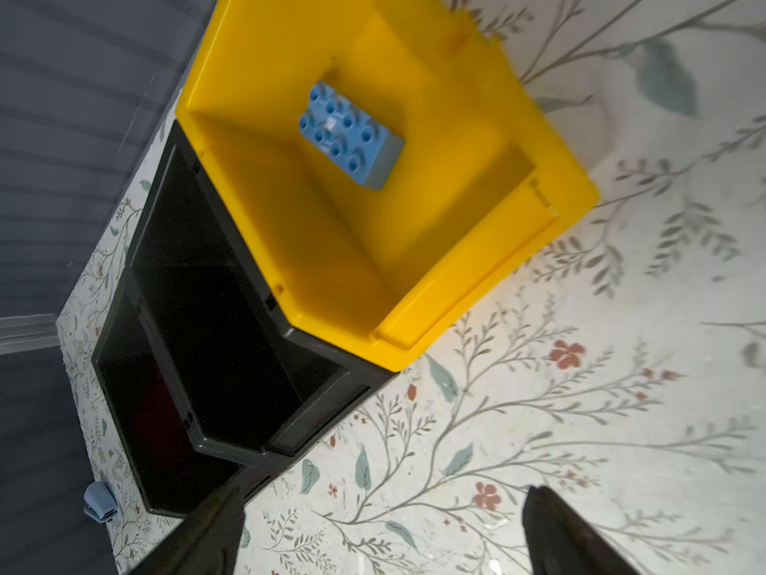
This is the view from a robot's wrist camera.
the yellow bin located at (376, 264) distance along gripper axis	6 inches
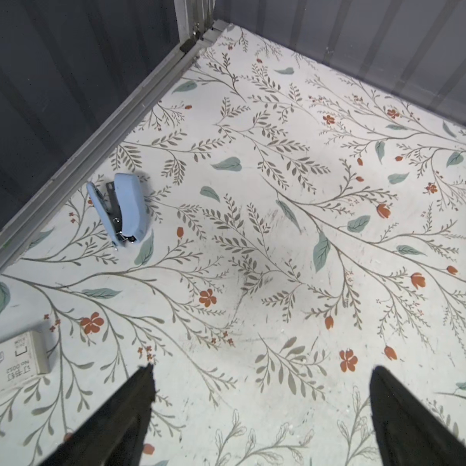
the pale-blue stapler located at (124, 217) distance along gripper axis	5 inches
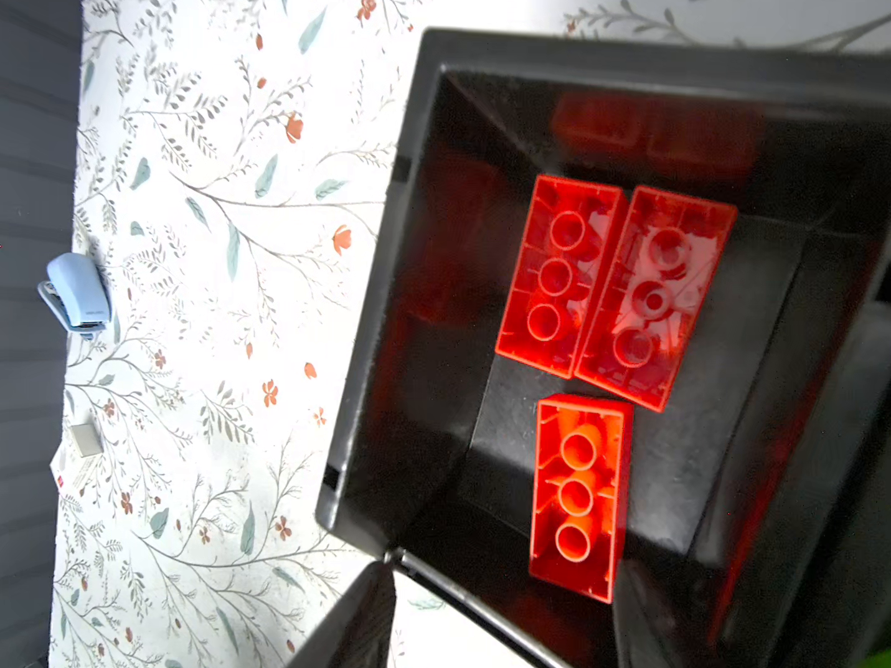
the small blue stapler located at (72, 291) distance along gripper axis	9 inches
